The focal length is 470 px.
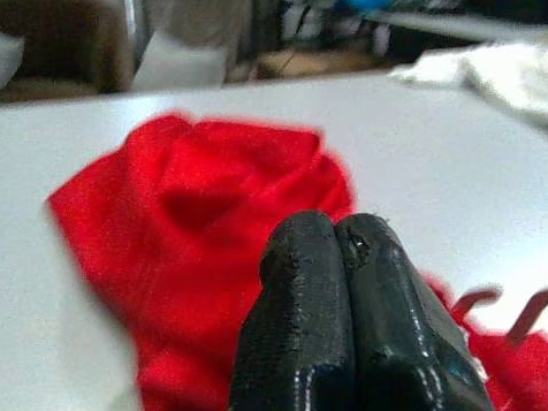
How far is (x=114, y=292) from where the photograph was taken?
24.2 cm

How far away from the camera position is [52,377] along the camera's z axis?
22.3cm

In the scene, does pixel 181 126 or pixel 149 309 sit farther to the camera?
pixel 181 126

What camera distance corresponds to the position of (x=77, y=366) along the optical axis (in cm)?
22.8

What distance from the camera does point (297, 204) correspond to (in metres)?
0.294

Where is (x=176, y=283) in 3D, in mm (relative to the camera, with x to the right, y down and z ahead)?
(-45, 36, 219)

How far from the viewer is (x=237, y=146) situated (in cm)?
36.6

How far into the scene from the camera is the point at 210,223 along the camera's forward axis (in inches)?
10.43

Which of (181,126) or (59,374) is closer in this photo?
(59,374)

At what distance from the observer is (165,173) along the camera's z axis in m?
0.315

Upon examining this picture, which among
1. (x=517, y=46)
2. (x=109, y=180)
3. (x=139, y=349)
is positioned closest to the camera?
(x=139, y=349)

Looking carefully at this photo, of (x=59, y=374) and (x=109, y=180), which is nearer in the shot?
(x=59, y=374)

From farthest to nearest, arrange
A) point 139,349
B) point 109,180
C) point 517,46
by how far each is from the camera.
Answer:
point 517,46
point 109,180
point 139,349

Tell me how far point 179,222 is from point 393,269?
0.215 meters

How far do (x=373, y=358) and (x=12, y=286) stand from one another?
0.276 m

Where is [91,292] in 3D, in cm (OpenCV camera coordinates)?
(-10.5, 5.0, 27.3)

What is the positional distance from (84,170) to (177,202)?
0.121 metres

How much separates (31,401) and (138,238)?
92 mm

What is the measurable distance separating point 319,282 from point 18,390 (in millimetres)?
205

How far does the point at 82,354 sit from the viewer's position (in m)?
0.235

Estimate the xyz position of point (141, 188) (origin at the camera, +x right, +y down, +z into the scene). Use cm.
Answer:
(-8.1, -1.0, 29.0)

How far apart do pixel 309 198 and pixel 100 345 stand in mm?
151

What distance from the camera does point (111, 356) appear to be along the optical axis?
0.234 m
